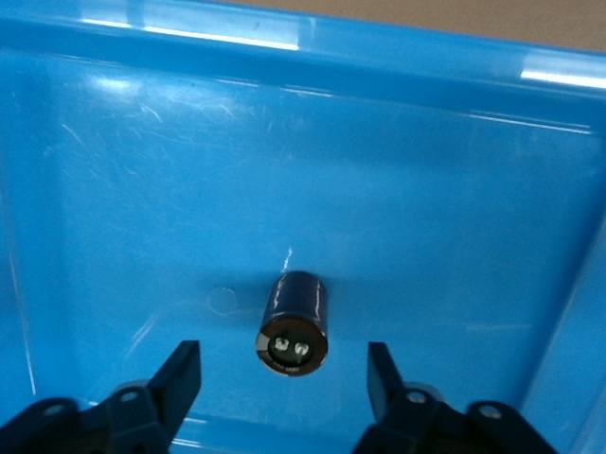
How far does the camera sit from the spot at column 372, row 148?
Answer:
16.4 cm
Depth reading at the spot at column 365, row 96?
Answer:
15.4 cm
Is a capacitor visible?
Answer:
yep
